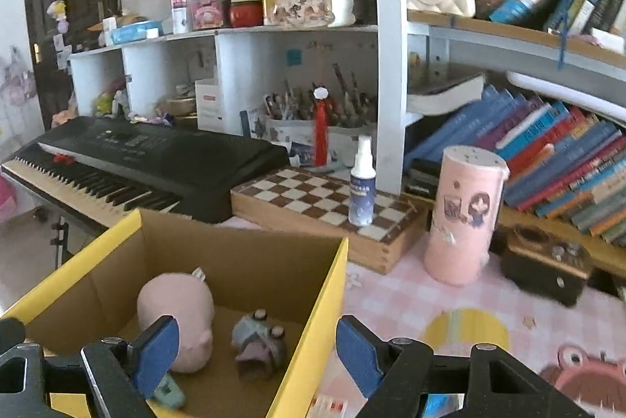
Carrying the figurine to the pink cylinder means a horizontal move to the right in the frame.
toward the chessboard at 321,203, the camera-relative depth direction for the dark wooden box at 548,263: farther
For the dark wooden box at 548,263 to get to the figurine, it must be dragged across the image to the left.
